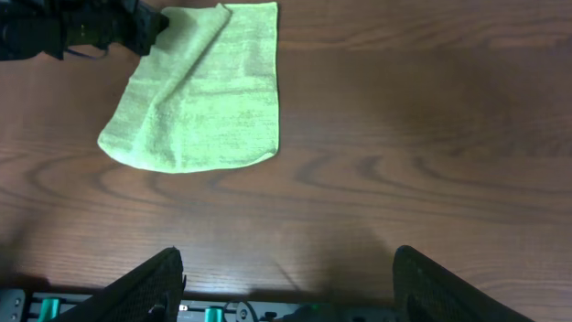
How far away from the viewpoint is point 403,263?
3.50 inches

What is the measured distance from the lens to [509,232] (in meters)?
0.402

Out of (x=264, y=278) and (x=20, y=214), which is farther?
(x=20, y=214)

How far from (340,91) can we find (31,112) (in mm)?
531

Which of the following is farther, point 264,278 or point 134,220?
point 134,220

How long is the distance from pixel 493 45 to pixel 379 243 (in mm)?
363

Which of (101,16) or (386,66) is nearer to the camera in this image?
(101,16)

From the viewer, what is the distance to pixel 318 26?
500 millimetres

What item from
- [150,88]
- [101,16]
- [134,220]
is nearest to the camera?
[101,16]

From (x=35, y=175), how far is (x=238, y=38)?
1.329 feet

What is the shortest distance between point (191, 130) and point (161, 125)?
0.050 m

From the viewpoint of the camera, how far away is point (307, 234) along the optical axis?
0.424m

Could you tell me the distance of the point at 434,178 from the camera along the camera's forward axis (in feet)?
1.399

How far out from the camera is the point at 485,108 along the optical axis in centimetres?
44.5

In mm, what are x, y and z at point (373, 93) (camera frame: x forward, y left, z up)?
(464, -137, 105)

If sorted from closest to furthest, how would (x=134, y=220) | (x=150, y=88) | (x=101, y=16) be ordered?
(x=101, y=16), (x=134, y=220), (x=150, y=88)

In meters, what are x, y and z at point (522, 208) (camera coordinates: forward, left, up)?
(0.408, -0.326, -0.065)

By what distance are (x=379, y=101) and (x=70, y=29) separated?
1.375 feet

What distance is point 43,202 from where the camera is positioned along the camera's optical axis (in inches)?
18.43

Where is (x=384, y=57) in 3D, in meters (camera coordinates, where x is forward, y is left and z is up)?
(0.477, -0.159, 0.167)

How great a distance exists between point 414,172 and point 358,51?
0.213m

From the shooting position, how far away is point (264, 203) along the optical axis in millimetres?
439

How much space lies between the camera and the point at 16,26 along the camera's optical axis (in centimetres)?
28.8
